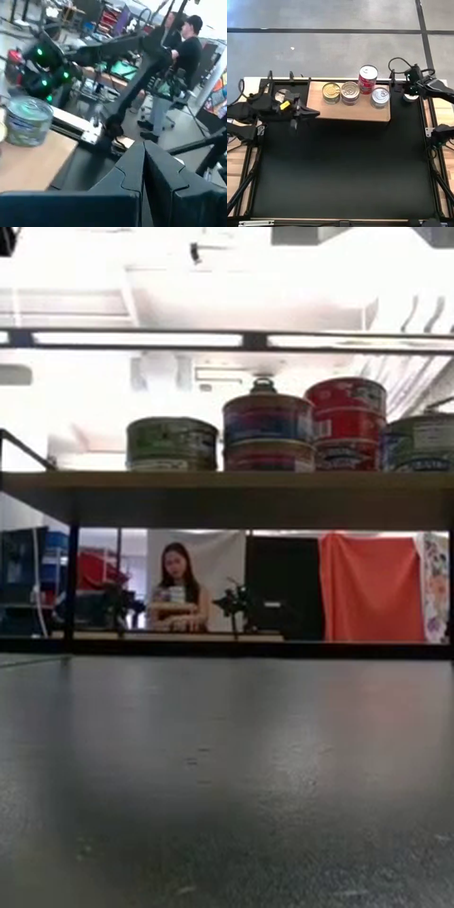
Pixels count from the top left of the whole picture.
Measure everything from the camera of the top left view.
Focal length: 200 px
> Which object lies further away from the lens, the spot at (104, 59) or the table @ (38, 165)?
I'd go with the spot at (104, 59).
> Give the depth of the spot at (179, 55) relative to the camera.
192.7 centimetres.
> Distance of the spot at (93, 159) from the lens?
68.6 centimetres from the camera.
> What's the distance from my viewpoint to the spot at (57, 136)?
The depth is 46.4 centimetres.
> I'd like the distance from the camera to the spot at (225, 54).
470.6 centimetres.
